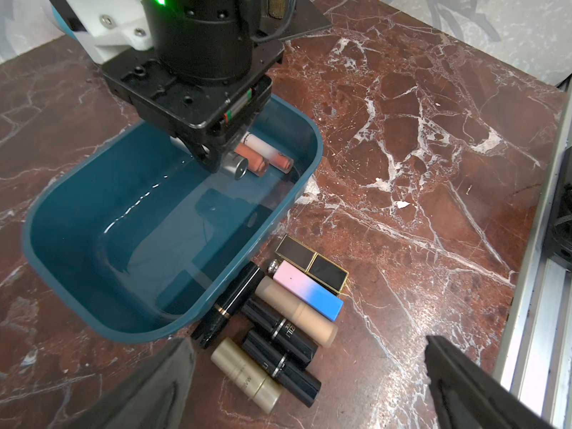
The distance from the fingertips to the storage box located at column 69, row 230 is 251 millimeters.
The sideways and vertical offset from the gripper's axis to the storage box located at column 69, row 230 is 216 millimeters to the left and 23 millimeters down.
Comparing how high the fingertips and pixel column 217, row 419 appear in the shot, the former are higher.
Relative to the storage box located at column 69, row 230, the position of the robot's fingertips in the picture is lower.
